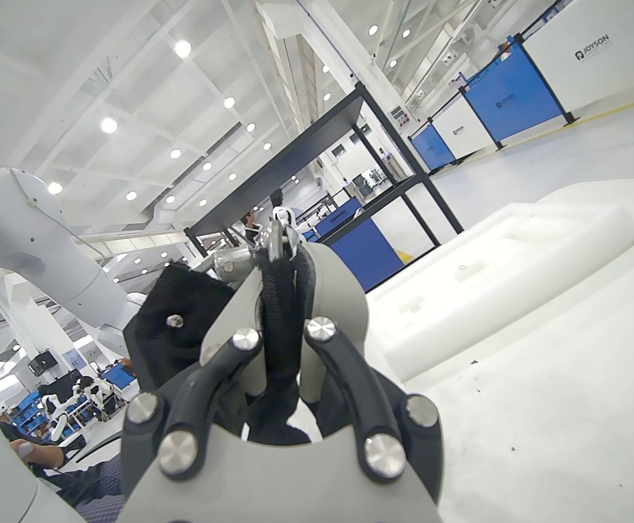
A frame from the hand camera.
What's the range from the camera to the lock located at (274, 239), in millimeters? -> Approximately 109 millimeters.
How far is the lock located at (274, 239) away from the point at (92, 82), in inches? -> Approximately 201.7 inches.
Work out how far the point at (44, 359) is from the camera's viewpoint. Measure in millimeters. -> Approximately 3754 millimeters.
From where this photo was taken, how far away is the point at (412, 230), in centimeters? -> Approximately 290.3 centimeters.
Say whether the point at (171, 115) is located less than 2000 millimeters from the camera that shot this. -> Nope.
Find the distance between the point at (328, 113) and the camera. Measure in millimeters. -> Approximately 830 millimeters.
